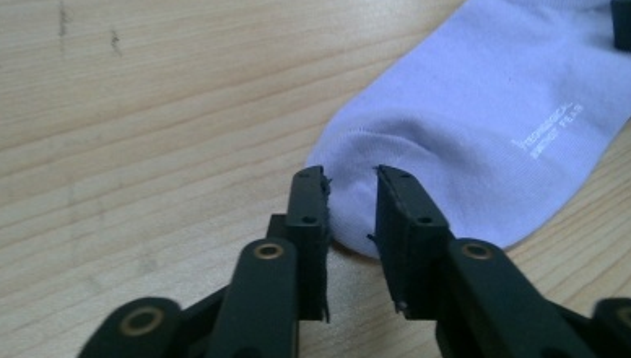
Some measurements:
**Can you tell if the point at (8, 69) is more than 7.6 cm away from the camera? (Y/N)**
Y.

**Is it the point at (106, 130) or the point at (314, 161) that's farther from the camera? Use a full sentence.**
As for the point at (106, 130) and the point at (314, 161), the farther away is the point at (106, 130).

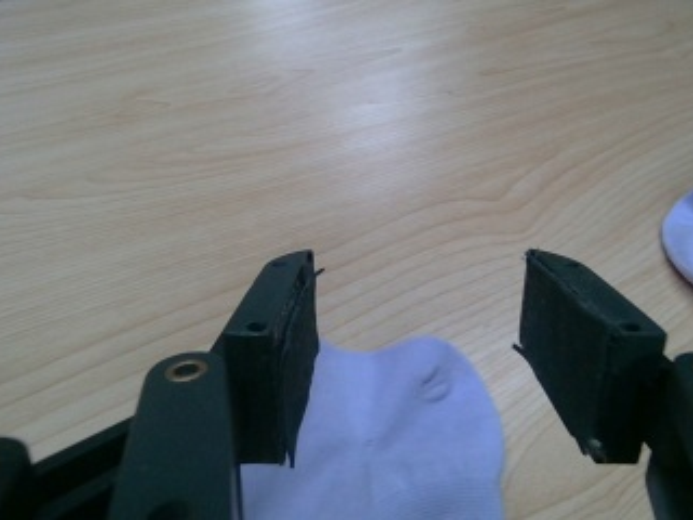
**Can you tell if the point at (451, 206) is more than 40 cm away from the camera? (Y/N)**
N.

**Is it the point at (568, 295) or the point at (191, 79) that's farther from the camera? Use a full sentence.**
As for the point at (568, 295) and the point at (191, 79), the farther away is the point at (191, 79).

